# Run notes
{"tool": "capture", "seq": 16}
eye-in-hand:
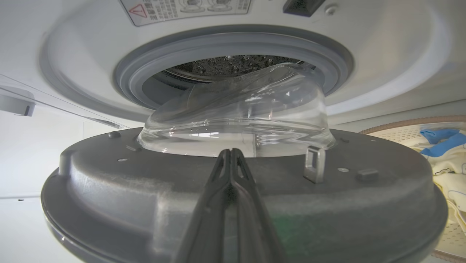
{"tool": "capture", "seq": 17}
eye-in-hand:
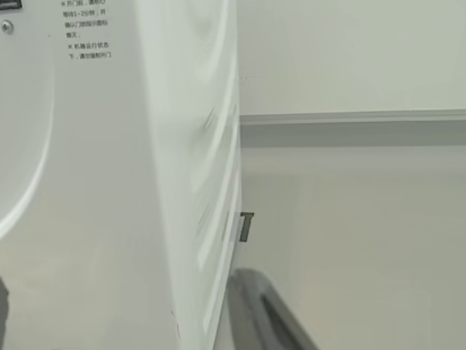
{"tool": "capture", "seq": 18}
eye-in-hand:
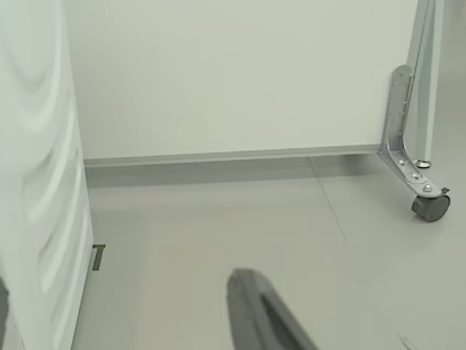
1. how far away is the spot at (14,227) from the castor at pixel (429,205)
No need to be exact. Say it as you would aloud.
Seventy-nine centimetres.
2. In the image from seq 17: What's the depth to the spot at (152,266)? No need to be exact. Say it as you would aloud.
Forty-five centimetres.
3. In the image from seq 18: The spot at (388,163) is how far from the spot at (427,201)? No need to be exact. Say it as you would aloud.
Thirteen centimetres.
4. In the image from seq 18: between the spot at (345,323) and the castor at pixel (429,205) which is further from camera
The castor at pixel (429,205).
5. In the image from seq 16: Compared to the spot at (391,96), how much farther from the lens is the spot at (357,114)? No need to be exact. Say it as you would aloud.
Fifteen centimetres.
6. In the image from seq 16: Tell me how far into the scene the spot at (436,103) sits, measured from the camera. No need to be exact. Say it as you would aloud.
Twenty-seven centimetres.
